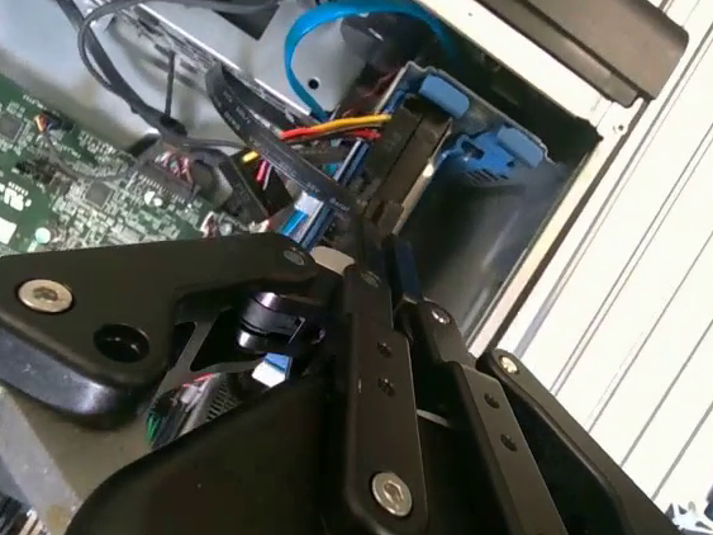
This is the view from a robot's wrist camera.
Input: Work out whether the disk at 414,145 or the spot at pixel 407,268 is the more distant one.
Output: The disk at 414,145 sits farther back.
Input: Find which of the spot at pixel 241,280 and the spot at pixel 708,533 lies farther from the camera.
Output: The spot at pixel 708,533, by depth.
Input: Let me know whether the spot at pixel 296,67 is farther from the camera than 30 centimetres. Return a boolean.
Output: False
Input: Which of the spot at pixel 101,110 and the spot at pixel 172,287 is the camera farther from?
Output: The spot at pixel 101,110 is further.
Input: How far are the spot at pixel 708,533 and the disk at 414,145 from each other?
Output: Straight line: 60.6 centimetres.
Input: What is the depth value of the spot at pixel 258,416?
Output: Estimated at 7.5 centimetres.
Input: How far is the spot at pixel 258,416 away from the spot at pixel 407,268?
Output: Close to 7.4 centimetres.
